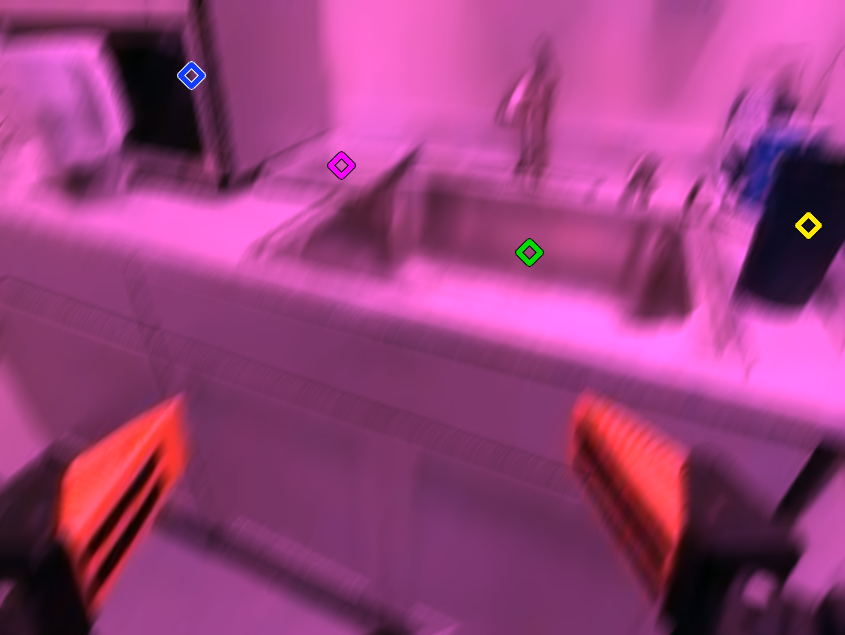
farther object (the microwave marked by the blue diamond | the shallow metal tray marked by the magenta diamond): shallow metal tray
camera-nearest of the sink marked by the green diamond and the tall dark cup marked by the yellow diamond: tall dark cup
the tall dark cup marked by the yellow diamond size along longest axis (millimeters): 181
